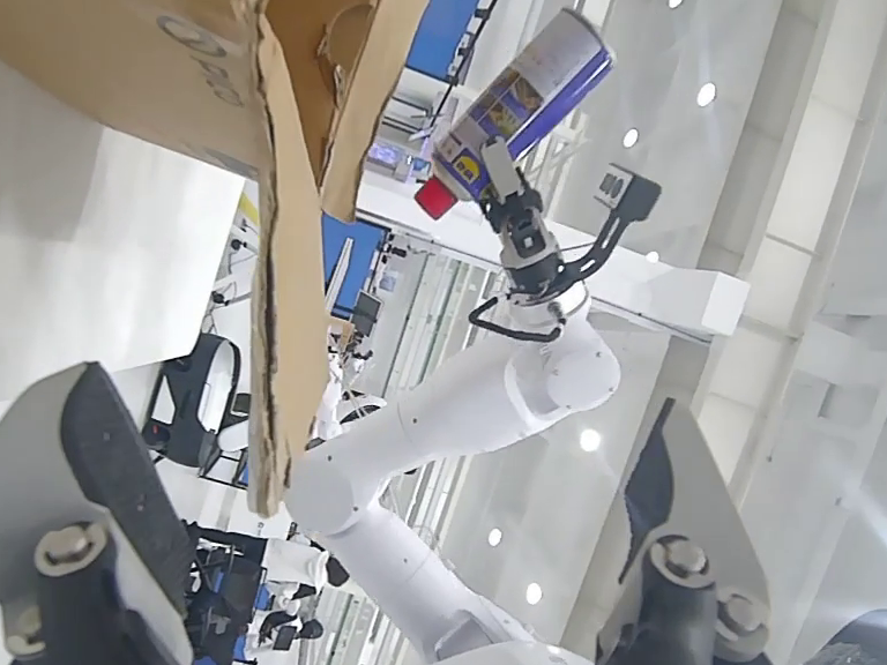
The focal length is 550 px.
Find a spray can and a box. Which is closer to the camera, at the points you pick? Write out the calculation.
Spray can: at (565, 59), depth: about 43.3 cm
Box: at (231, 8), depth: about 12.3 cm
Depths: 12.3 < 43.3
Answer: box
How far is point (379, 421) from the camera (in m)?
0.64
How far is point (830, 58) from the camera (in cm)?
448.9
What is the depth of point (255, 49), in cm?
12.3
